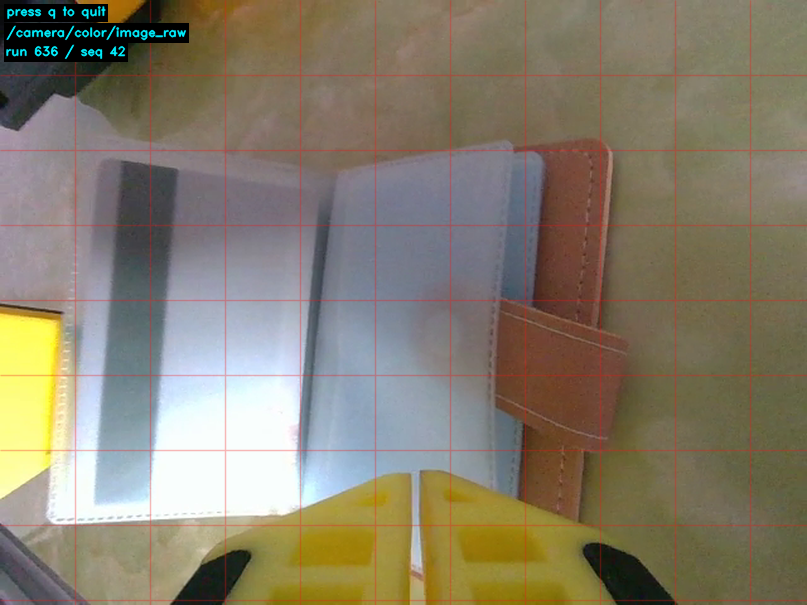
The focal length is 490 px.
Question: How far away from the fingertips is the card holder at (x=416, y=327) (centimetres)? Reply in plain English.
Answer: 3.5 cm in a straight line.

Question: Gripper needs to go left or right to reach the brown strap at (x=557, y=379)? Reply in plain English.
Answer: right

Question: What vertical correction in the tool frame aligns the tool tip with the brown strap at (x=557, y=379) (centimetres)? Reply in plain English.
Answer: Shift 2.1 cm up to line up.

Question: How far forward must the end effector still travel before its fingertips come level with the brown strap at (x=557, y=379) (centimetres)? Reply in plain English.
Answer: The brown strap at (x=557, y=379) is 0.7 cm ahead.

